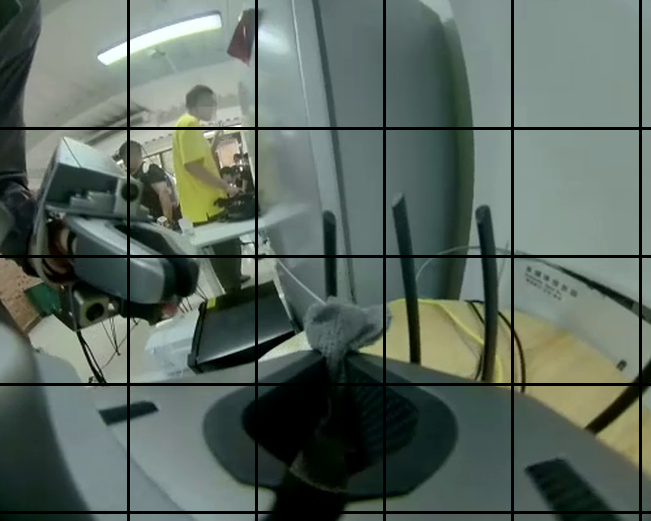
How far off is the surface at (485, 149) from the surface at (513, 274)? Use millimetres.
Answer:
Approx. 257 mm.
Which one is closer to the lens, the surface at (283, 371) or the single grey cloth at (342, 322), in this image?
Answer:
The surface at (283, 371).
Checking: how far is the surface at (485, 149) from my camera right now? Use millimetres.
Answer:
Approx. 279 mm.
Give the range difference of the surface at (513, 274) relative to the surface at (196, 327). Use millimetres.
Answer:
Approx. -436 mm.
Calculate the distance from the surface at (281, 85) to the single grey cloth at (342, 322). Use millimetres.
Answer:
Approx. 419 mm.
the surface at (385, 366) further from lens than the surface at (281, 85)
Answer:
Nope.
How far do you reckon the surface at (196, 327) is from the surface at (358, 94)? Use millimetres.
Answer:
Approx. 946 mm.
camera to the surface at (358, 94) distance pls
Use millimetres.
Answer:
Approx. 283 mm.
